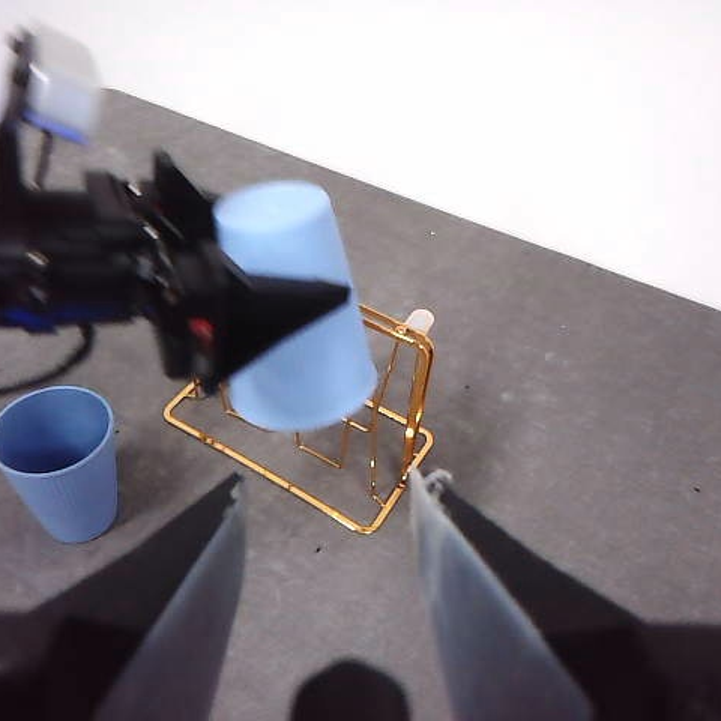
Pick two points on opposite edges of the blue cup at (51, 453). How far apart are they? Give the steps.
Actual size ~ 11.6 cm
Endpoints: (48, 388), (56, 538)
Size in the image = sqrt((56 - 48)**2 + (538 - 388)**2) = 150 px
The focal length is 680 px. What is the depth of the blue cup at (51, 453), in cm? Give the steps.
Depth = focal length * actual size / size in the image = 680 * 11.6 / 150 = 52.6 cm
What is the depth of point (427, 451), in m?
0.620
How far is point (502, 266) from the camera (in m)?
0.826
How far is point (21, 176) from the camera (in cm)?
28.8
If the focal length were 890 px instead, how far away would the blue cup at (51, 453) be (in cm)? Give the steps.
Depth = focal length * actual size / size in the image = 890 * 11.6 / 150 = 68.8 cm
